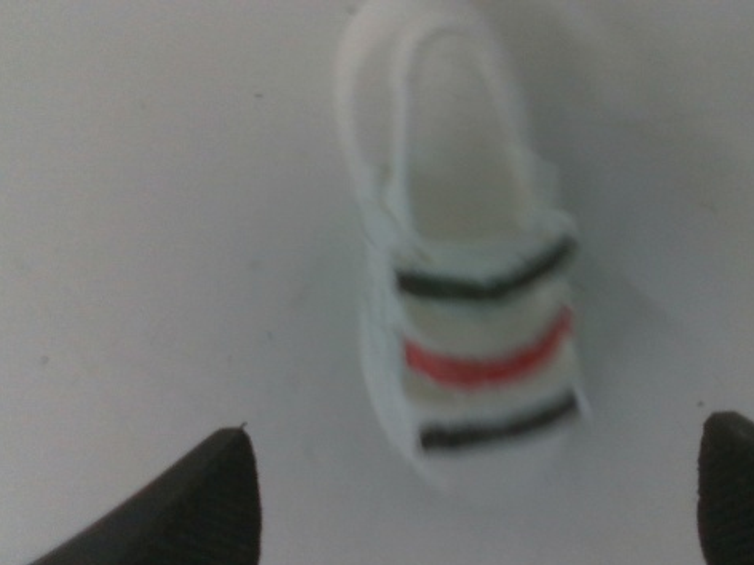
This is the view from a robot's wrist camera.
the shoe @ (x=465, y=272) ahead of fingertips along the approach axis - 2.5 inches.
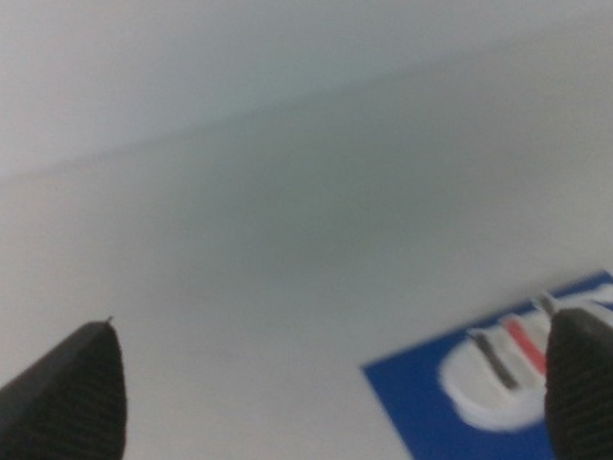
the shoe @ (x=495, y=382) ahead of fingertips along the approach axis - 9.7 inches.
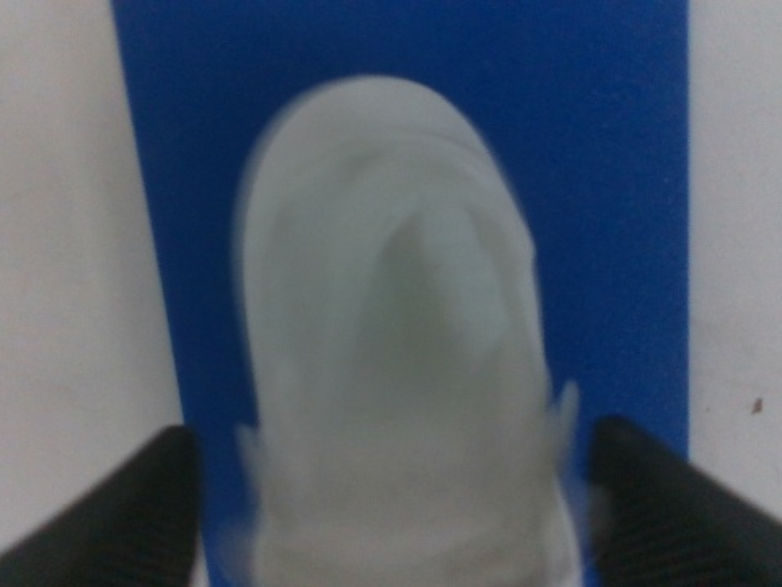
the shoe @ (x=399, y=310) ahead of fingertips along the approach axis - 1.1 inches.
